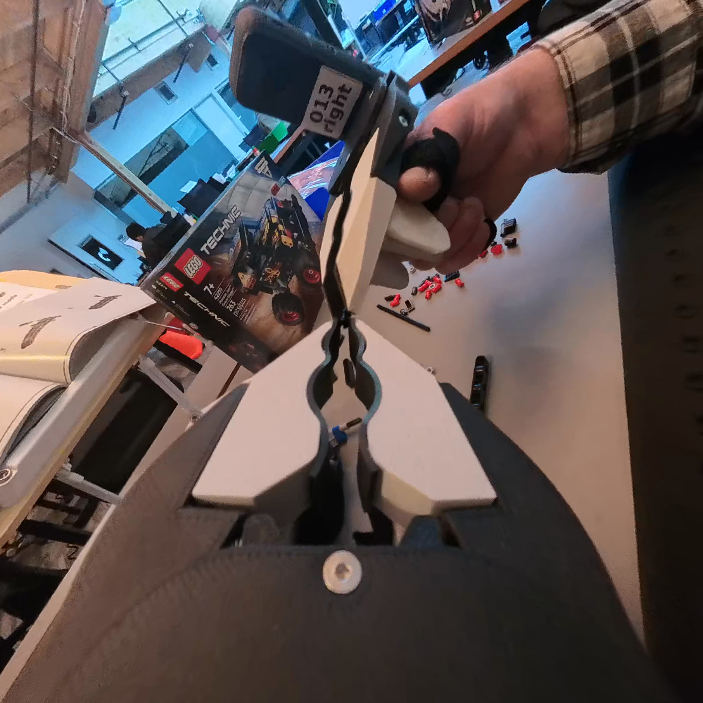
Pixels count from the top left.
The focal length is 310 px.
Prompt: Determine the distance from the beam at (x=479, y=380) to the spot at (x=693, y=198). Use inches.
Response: 6.7

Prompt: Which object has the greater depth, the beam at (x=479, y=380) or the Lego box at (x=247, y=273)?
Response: Lego box

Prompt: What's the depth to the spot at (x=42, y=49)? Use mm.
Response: 4103

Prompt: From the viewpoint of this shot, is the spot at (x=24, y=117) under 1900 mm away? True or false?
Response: False.

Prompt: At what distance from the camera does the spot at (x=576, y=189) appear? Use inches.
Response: 11.7

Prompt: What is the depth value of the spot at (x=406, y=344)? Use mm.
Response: 313

